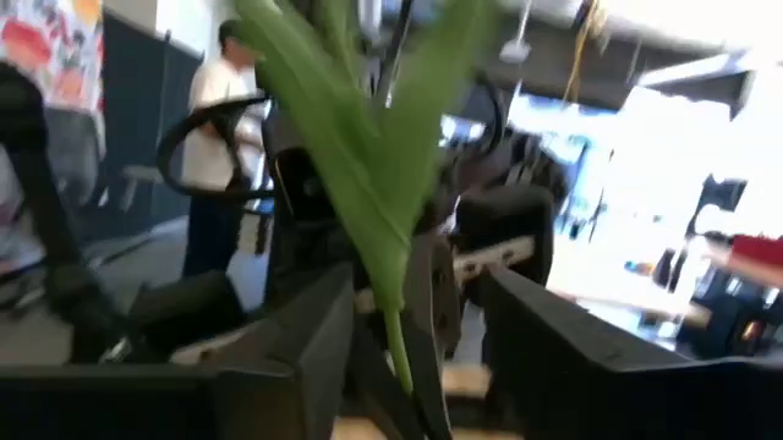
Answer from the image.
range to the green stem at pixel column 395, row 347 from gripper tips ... 27 mm
